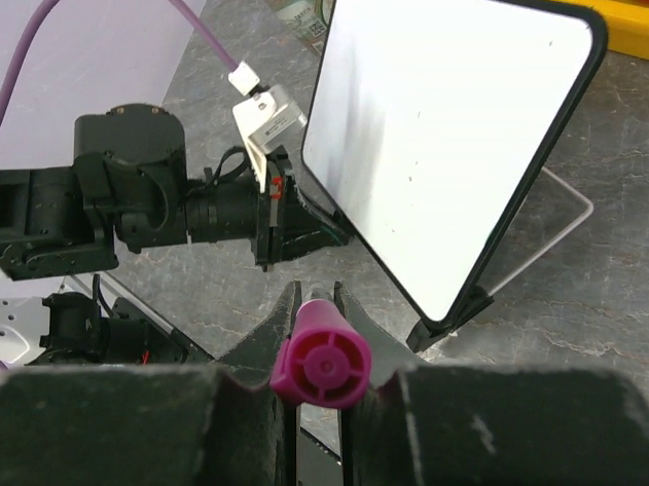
Say the depth of the spot at (571, 300). I need it in millimeters. -> approx. 304 mm
So how far away from us is the spot at (364, 238) in this picture (millimeters)? -> approx. 377 mm
Along the viewing direction, how far away is the spot at (621, 332) (millimeters)? -> approx. 282 mm
Compute the depth of the spot at (570, 220) in camera coordinates. I need it in millimeters. -> approx. 318 mm
What's the distance between the spot at (571, 300) and the spot at (570, 220) (millimeters)? -> approx. 64 mm
So how far away from us is the spot at (441, 347) in this picture (millimeters)? -> approx. 349 mm
Estimate how far from the lens the spot at (577, 305) is. I need it in millimeters. -> approx. 301 mm
In the actual world, the spot at (537, 156) is how far from the spot at (621, 332) (millimeters)? -> approx. 161 mm
